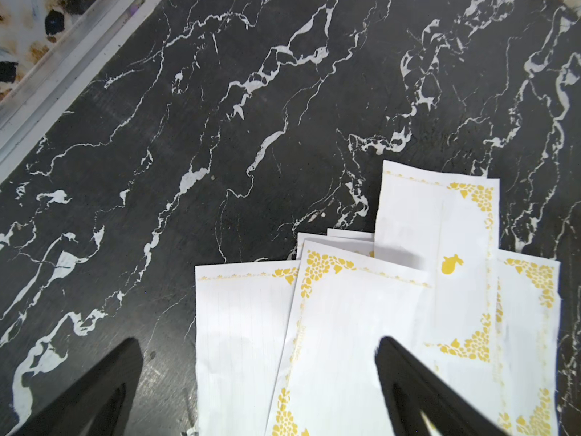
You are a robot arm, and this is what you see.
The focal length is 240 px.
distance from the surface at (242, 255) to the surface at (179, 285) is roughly 2.0 in
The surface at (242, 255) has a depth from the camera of 7.6 in.
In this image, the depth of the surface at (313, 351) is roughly 7.6 in.
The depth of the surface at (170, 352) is 6.8 in.
